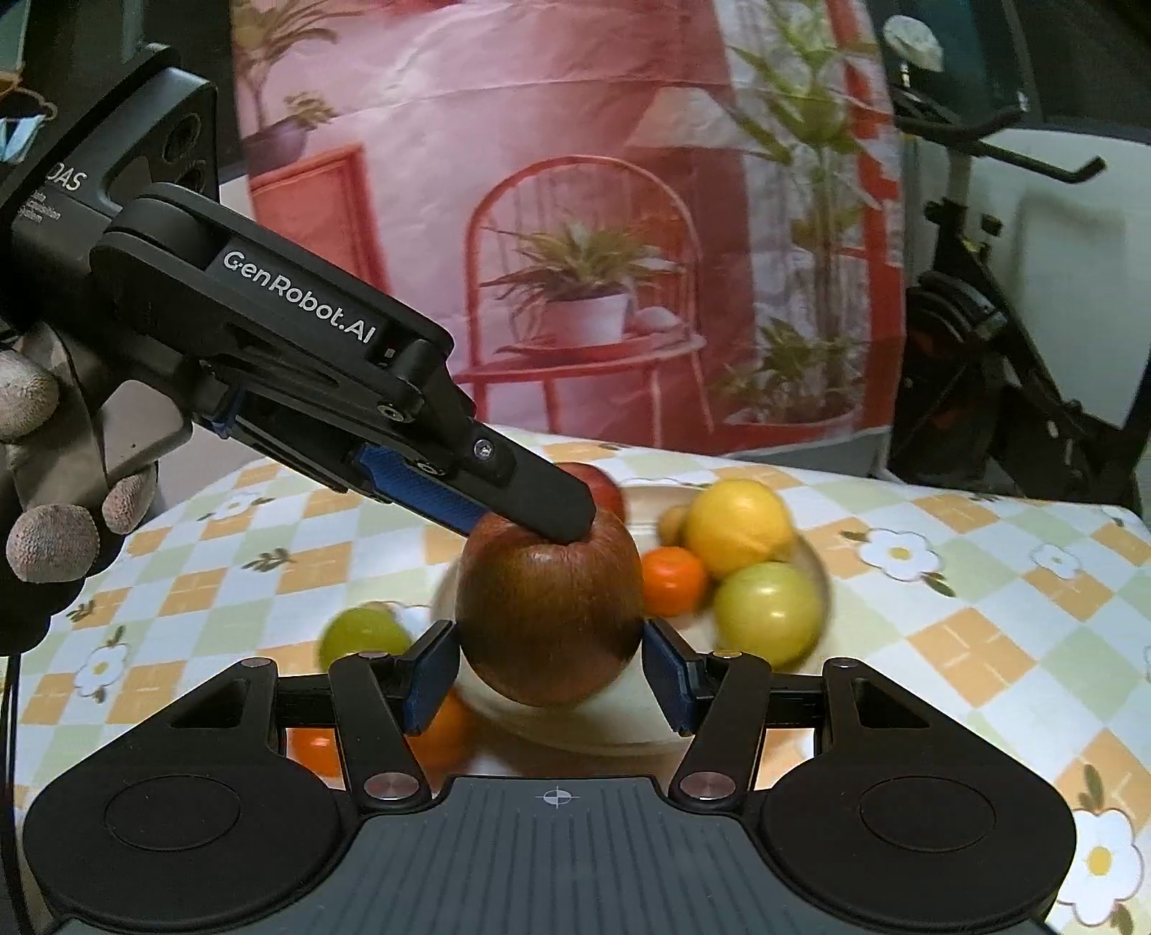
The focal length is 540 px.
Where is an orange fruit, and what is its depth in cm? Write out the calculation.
Location: (673, 572)
Endpoints: (673, 546), (677, 615)
Span in the image = √((677 − 673)² + (615 − 546)²) = 69 px
True span ≈ 3.4 cm
Depth = focal length × true span / span in the image = 540 × 3.4 / 69 = 26.6 cm
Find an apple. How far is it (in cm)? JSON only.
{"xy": [549, 621], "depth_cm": 12.7}
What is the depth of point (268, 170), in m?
0.673
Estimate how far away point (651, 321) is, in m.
0.913
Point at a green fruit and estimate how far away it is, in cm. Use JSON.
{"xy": [769, 611], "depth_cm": 20.6}
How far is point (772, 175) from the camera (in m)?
0.805
